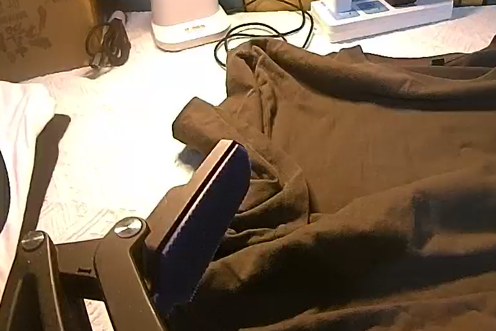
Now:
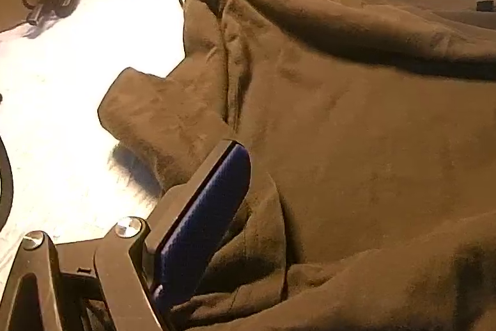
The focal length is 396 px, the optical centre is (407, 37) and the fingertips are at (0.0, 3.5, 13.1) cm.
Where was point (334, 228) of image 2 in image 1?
[338, 195]
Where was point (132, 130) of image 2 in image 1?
[204, 133]
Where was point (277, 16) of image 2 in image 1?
[294, 69]
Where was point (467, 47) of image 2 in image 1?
[423, 88]
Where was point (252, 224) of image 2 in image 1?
[287, 187]
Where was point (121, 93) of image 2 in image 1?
[192, 112]
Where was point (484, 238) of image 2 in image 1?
[430, 189]
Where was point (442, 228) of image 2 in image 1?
[404, 186]
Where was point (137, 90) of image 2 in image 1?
[205, 110]
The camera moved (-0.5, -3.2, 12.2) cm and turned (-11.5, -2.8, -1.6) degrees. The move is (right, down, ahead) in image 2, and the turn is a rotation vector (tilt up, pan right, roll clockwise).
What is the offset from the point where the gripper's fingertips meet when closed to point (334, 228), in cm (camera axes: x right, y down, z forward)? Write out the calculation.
Same point in image 1: (338, 195)
Lens distortion: noticeable, but triangulation still works here
Without the rotation = (338, 195) rotated by (11.5, 2.8, 1.6) degrees = (358, 106)
Disparity in y = 106 - 228 = -122 px
Pixels from centre = 106 - 37 = 69 px
Depth = (focal length × move down - pixels from centre × move ahead) / disparity = (396 × (-3.2) - 69 × 12.2) / (-122) = (-1267.2 - 841.8) / (-122) = -2109 / (-122) = 17.3 cm
Right of the camera ≈ -3.5 cm
Down from the camera ≈ 9.2 cm
From the fingertips = (right, down, depth) - fingertips = (-3.5, 9.2, 17.3) - (0.0, 3.5, 13.1) = (-3.5, 5.7, 4.2) cm
Is that point where the fingertips would close? no
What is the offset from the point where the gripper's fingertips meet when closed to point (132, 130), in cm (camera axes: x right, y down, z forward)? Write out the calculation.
Same point in image 1: (204, 133)
Lens distortion: too large to triangulate
Depth ≈ 15.7 cm
Right of the camera ≈ -13.6 cm
Down from the camera ≈ 4.6 cm
From the fingertips = (right, down, depth) - fingertips = (-13.6, 4.6, 15.7) - (0.0, 3.5, 13.1) = (-13.6, 1.1, 2.6) cm
Is that point where the fingertips would close? no
